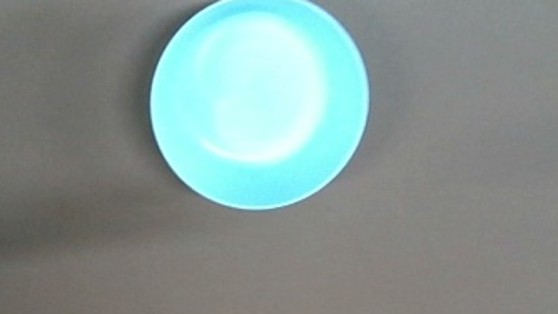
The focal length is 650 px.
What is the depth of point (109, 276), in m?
0.430
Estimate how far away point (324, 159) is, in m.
0.382
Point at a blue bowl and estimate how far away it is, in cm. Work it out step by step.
Position in the image: (259, 101)
Edge pixels: (149, 101), (370, 101)
Span in pixels = 370 - 149 = 221 px
True span: about 12.2 cm
Depth = focal length * true span / span in pixels = 650 * 12.2 / 221 = 35.9 cm
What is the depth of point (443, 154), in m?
0.414
